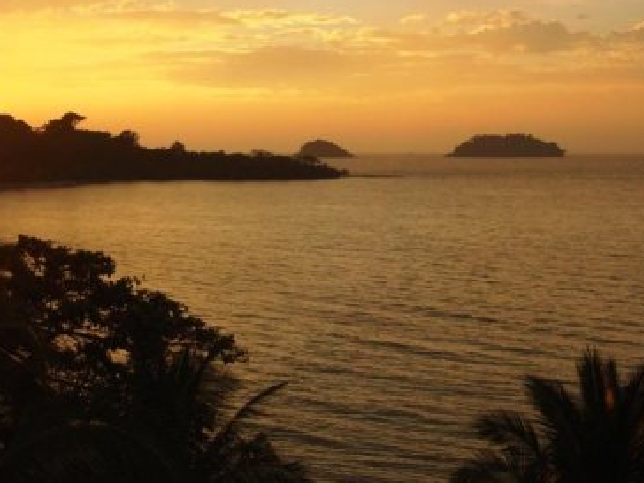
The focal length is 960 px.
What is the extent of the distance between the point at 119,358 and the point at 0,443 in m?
18.2

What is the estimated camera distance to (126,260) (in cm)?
7567

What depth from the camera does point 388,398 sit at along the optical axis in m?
35.4

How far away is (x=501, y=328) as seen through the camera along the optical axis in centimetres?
4907

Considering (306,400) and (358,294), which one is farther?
(358,294)

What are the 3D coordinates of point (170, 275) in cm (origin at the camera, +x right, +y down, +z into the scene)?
(-1088, 244, 6905)

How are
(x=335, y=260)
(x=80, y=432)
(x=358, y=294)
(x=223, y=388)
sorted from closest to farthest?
(x=80, y=432)
(x=223, y=388)
(x=358, y=294)
(x=335, y=260)

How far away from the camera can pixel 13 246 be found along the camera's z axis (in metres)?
15.8

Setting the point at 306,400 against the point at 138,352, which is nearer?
the point at 138,352

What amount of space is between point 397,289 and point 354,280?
16.9 feet

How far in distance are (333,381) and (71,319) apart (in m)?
18.4

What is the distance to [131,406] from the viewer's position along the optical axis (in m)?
16.2

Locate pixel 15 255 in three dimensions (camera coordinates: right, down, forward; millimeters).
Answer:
(-5356, 261, 16504)

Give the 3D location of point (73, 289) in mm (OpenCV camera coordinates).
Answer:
(-5586, 1087, 21416)

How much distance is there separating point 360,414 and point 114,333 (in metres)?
15.1

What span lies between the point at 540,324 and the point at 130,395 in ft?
117

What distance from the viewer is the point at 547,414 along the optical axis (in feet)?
42.9

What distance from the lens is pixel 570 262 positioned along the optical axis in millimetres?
78712

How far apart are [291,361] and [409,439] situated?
11.2m

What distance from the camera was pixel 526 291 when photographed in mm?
62091

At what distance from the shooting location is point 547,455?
44.4 ft

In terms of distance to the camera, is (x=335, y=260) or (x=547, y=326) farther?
(x=335, y=260)

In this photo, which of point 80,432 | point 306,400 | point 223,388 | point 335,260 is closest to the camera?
point 80,432
